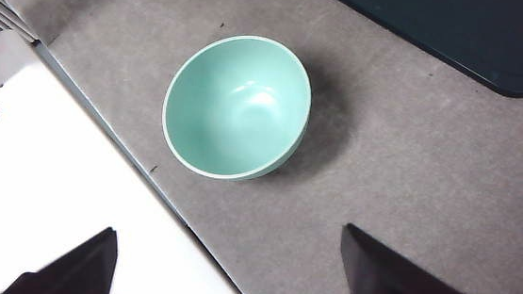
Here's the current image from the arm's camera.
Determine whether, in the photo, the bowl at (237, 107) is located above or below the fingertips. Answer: above
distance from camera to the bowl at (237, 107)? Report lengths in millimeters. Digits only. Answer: 379
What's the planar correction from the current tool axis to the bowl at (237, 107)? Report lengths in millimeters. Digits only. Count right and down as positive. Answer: [8, 41]
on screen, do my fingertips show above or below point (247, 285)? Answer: above
